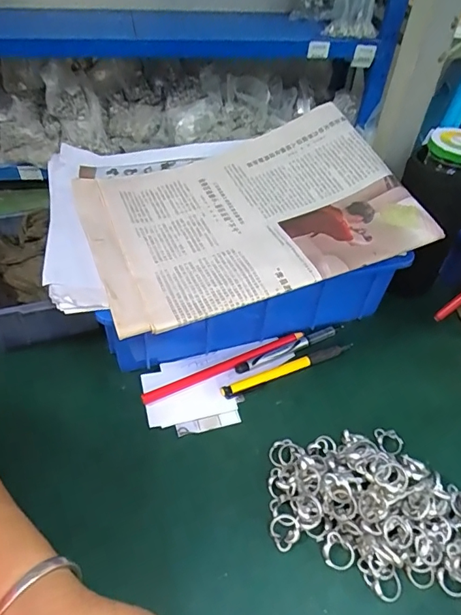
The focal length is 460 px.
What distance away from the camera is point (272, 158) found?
0.452 meters

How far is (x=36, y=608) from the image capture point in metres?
0.210

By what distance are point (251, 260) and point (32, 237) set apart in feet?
0.820

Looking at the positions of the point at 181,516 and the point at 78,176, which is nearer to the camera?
the point at 181,516

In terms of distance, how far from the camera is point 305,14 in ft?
5.114

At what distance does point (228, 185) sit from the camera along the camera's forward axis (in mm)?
440

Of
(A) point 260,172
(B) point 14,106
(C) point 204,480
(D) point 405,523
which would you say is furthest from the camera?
(B) point 14,106

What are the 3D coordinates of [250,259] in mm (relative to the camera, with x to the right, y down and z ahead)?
(16, -40, 376)

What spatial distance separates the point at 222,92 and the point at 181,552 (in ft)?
5.622

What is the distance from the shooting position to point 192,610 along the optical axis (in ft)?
0.950

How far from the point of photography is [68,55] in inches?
98.29

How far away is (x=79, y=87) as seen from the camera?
2.200 m

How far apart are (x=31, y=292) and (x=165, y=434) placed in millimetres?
190

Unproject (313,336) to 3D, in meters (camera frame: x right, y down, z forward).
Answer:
(0.082, 0.029, 0.450)

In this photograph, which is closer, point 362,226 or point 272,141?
point 362,226

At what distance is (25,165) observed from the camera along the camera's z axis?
7.673 ft

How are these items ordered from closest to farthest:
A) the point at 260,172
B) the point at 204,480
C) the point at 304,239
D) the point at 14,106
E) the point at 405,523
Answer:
the point at 405,523, the point at 204,480, the point at 304,239, the point at 260,172, the point at 14,106

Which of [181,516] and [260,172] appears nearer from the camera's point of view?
[181,516]

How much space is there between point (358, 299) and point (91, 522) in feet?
0.993

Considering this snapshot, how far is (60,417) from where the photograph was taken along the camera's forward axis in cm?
38.6

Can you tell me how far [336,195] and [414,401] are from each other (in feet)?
0.658

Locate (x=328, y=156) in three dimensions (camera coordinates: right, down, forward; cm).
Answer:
(9.4, -14.5, 43.7)

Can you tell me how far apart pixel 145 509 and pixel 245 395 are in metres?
0.125
